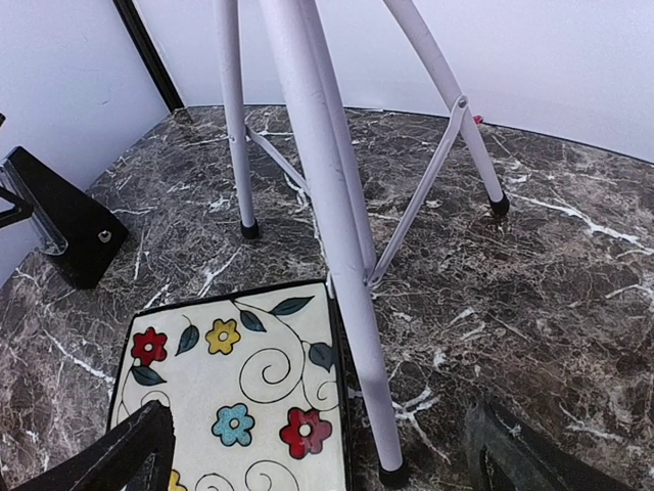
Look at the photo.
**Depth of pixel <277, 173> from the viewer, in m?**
Around 0.445 m

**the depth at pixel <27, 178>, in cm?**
Around 32.0 cm

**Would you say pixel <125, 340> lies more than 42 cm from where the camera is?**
No

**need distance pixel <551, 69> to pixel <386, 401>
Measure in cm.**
Around 41.8 cm

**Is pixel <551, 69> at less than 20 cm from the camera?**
No

